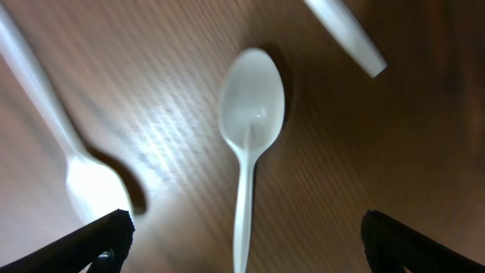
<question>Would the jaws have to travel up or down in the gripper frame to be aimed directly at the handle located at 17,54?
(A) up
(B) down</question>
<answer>A</answer>
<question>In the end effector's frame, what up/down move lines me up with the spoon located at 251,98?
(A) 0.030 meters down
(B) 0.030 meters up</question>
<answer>B</answer>
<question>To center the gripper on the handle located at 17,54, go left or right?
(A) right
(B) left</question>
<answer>B</answer>
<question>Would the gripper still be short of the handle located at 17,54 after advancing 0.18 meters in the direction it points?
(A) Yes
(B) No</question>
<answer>B</answer>
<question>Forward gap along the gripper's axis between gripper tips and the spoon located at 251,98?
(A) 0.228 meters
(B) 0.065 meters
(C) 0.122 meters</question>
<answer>B</answer>
